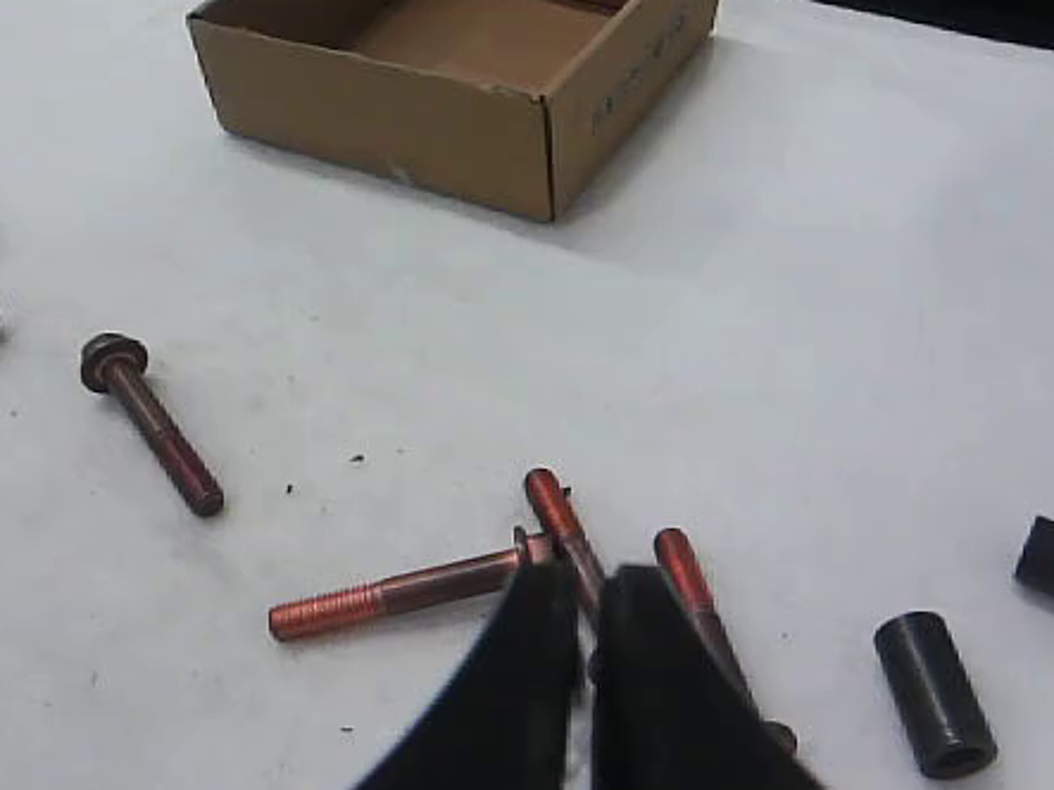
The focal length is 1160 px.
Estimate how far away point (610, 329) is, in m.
0.38
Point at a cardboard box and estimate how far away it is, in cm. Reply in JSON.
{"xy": [462, 34], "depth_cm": 51.0}
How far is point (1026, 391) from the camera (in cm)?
35.2
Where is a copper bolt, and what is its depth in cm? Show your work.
Location: (484, 574)
Edge pixels: (274, 635), (550, 544)
Span in the image = sqrt((550 - 274)^2 + (635 - 544)^2) = 291 px
Real span ≈ 7.3 cm
Depth = focal length * real span / span in the image = 1160 * 7.3 / 291 = 29.1 cm
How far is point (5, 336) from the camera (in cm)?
38.3
